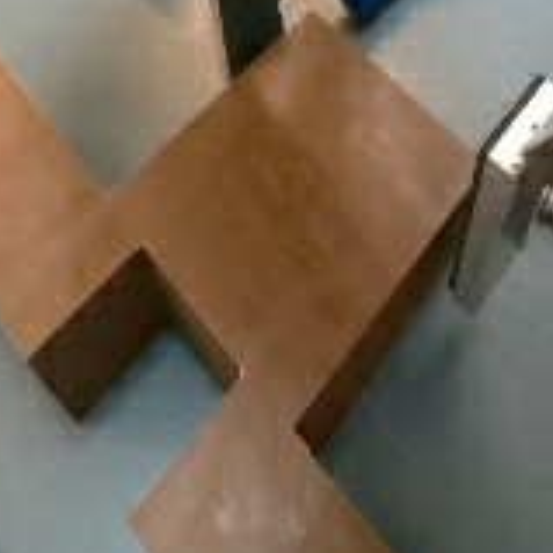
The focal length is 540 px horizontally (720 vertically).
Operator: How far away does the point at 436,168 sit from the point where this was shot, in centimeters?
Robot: It's 13.0 centimeters away.
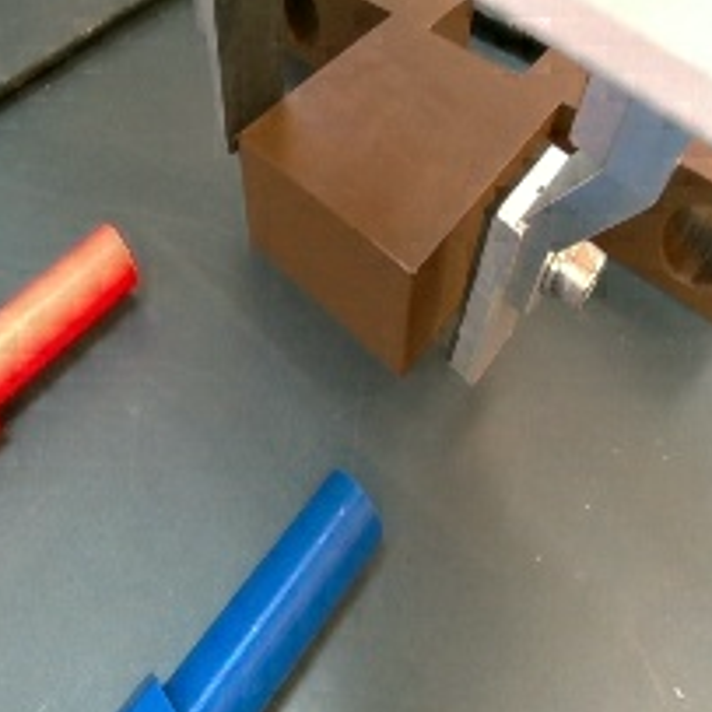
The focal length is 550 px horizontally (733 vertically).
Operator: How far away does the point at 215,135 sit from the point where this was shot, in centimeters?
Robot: It's 19.7 centimeters away.
